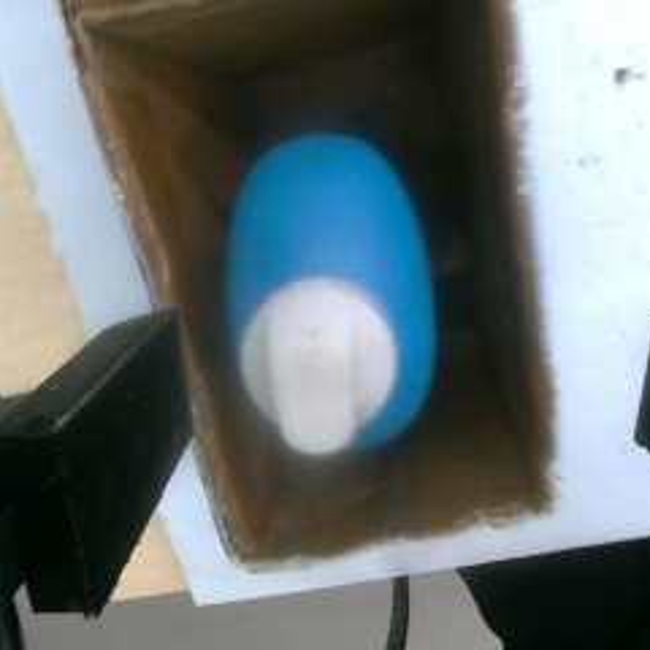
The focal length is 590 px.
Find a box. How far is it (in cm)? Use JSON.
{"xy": [174, 93], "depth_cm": 18.6}
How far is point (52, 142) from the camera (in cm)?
30.7
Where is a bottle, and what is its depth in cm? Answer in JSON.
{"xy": [329, 264], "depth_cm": 13.1}
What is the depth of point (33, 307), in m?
0.348
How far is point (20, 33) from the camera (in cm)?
29.5
